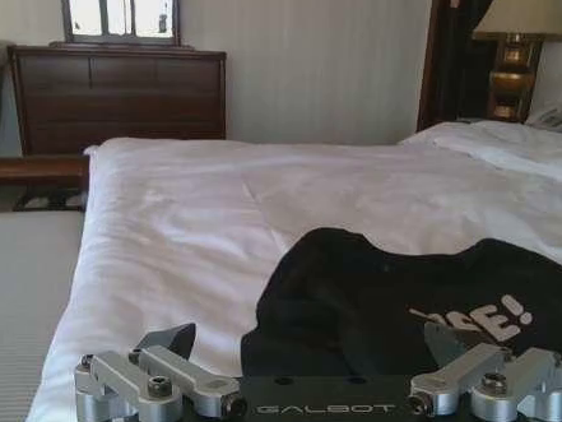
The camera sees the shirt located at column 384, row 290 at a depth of 0.62 m.
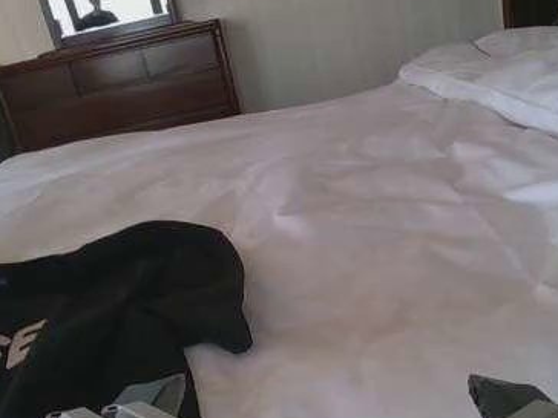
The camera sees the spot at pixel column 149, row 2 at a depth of 3.32 m.
